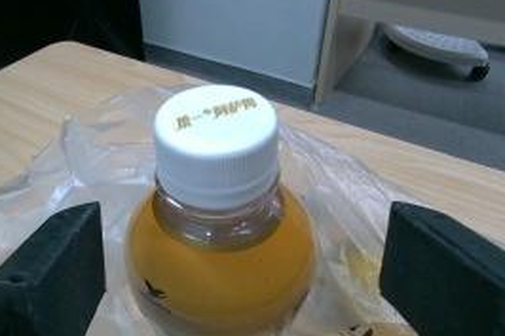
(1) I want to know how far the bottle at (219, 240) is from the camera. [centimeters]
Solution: 10.4 centimetres
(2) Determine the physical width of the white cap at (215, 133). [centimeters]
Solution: 2.7 centimetres
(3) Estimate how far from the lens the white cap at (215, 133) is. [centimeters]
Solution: 9.1 centimetres
